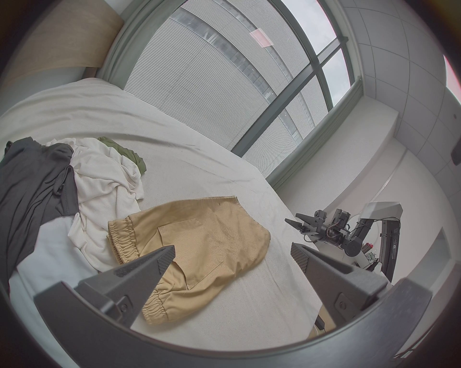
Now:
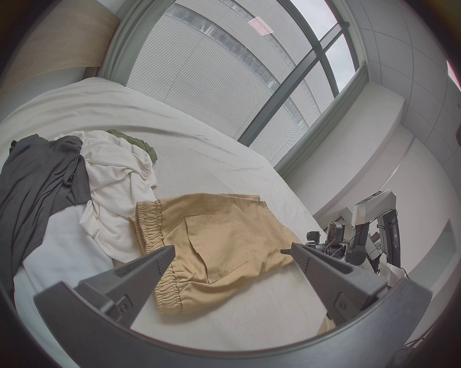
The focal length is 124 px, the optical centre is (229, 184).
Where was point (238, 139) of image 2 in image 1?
[231, 149]
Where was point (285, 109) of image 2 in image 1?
[280, 121]
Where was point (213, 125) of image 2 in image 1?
[207, 134]
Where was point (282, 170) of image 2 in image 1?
[274, 182]
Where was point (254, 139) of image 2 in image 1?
[248, 149]
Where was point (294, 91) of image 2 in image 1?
[290, 103]
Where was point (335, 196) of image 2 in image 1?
[326, 207]
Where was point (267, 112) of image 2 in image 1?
[262, 124]
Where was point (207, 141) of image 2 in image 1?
[199, 152]
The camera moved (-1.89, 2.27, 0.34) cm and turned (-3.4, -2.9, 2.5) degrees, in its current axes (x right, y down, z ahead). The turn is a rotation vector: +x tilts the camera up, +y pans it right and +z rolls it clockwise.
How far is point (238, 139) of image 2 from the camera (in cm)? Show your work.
In image 1: (231, 149)
Lens distortion: small
With the camera's turn undone = (231, 149) rotated by (3.4, 2.9, -2.5) degrees = (236, 141)
Disparity in x = 236 - 238 = -2 px, too small to triangulate
Depth ≈ 142.8 cm
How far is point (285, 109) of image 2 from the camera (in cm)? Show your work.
In image 1: (280, 121)
Lens distortion: too large to triangulate
Depth ≈ 122.3 cm
